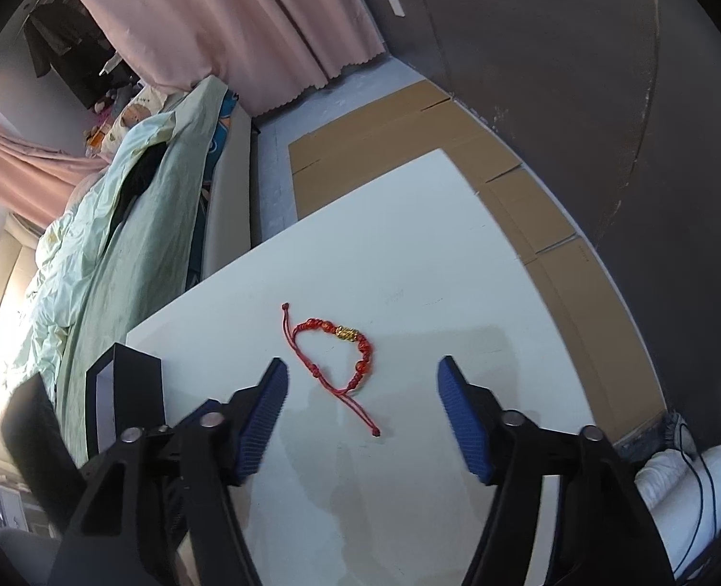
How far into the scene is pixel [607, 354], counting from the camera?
0.45 m
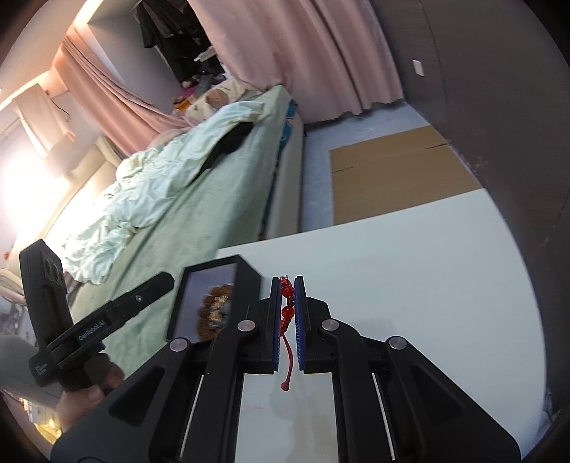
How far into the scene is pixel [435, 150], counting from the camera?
0.89 m
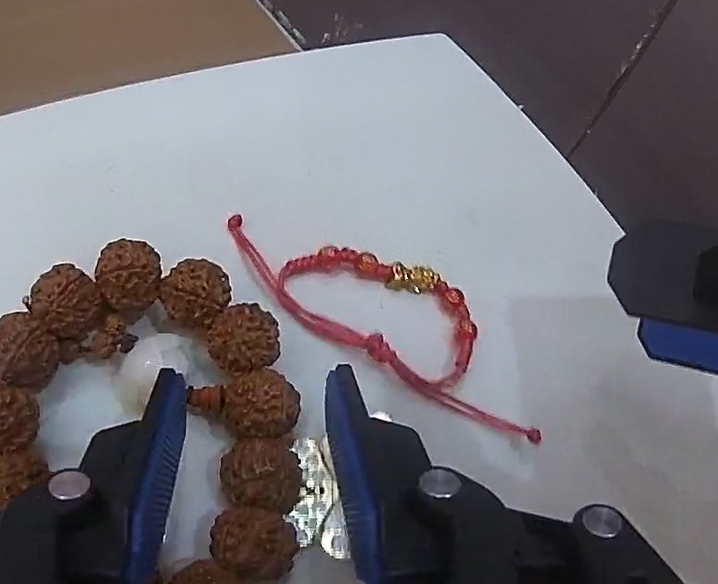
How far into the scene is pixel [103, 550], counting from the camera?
0.07 m
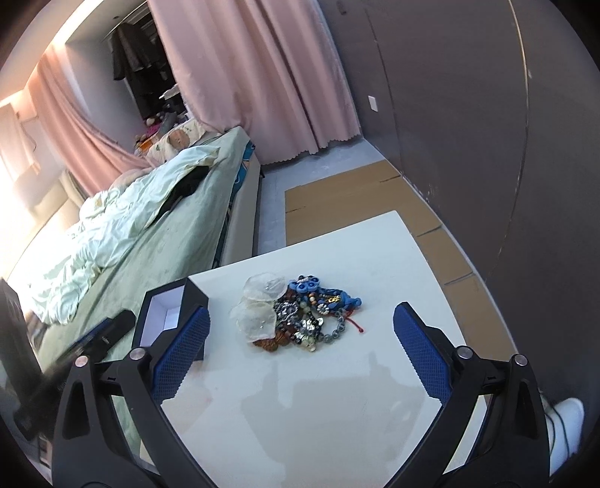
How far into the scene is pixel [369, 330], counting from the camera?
0.24 m
